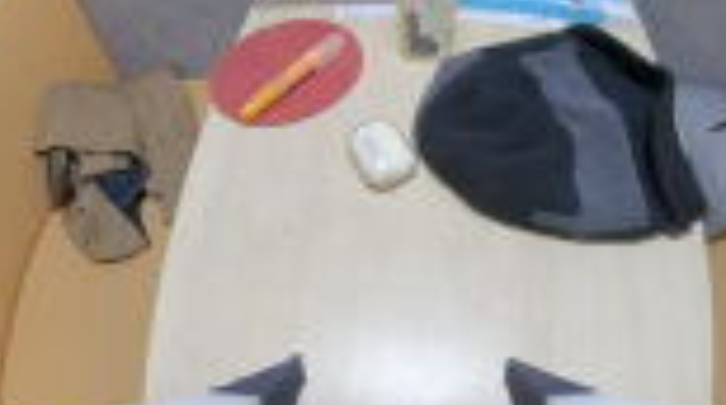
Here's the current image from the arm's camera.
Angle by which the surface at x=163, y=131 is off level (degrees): 15 degrees
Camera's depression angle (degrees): 59 degrees
